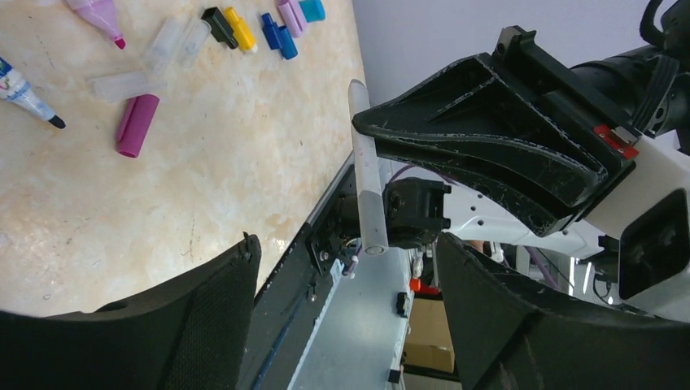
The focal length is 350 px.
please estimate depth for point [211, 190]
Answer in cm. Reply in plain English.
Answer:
Point [211, 190] sits about 28.4 centimetres away.
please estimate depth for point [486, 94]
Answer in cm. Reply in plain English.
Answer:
Point [486, 94] sits about 19.5 centimetres away.
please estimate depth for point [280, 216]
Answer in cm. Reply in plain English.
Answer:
Point [280, 216] sits about 38.0 centimetres away.
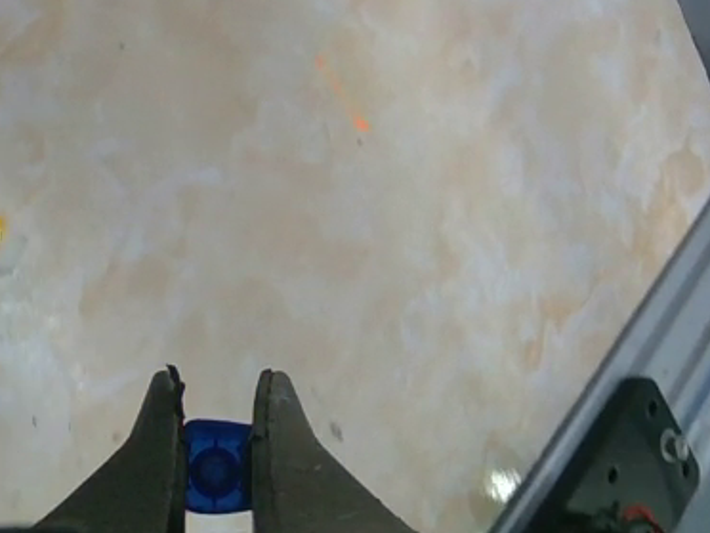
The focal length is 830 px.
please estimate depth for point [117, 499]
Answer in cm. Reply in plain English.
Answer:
Point [117, 499] sits about 8.5 centimetres away.
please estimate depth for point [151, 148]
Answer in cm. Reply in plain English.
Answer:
Point [151, 148] sits about 23.3 centimetres away.
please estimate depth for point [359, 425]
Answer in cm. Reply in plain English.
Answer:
Point [359, 425] sits about 28.5 centimetres away.
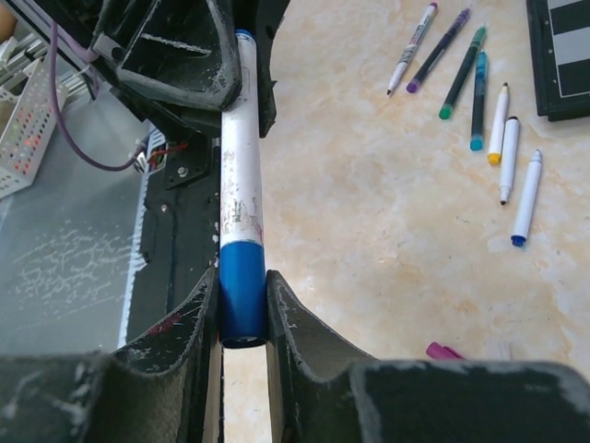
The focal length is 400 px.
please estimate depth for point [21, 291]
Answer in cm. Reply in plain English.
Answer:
Point [21, 291] sits about 54.5 centimetres away.
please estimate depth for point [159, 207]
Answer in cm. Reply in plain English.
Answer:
Point [159, 207] sits about 50.2 centimetres away.
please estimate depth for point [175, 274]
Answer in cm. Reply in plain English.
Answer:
Point [175, 274] sits about 43.4 centimetres away.
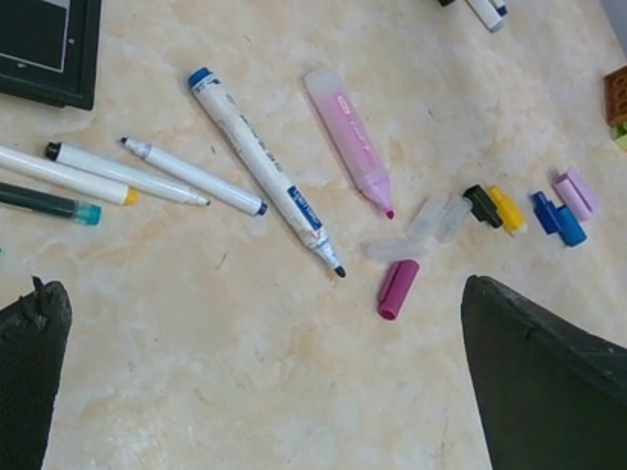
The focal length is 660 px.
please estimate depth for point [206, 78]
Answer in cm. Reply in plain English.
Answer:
Point [206, 78] sits about 34.9 centimetres away.
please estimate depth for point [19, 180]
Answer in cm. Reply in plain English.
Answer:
Point [19, 180] sits about 28.4 centimetres away.
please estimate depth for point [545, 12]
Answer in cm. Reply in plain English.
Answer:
Point [545, 12] sits about 65.6 centimetres away.
